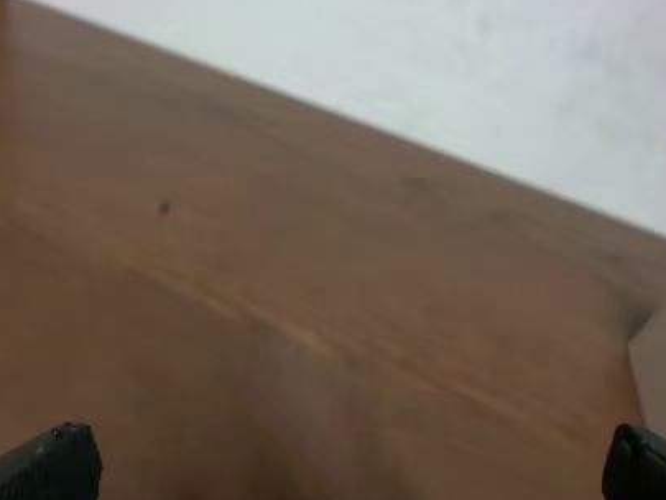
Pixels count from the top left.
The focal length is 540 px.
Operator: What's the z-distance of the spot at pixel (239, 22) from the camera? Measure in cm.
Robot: Somewhere near 58 cm.
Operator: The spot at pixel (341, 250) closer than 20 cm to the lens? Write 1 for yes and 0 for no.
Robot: 0
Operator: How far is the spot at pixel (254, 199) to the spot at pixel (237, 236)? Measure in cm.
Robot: Roughly 5 cm in a straight line.
